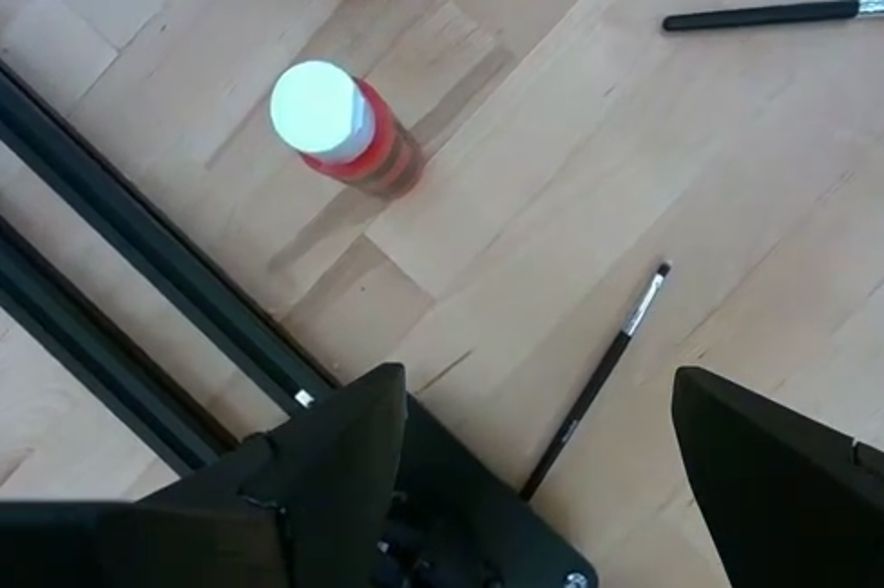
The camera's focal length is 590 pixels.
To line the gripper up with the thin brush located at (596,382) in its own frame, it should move 4.1 cm to the right and 7.7 cm down.
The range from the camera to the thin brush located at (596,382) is 26.8 cm.
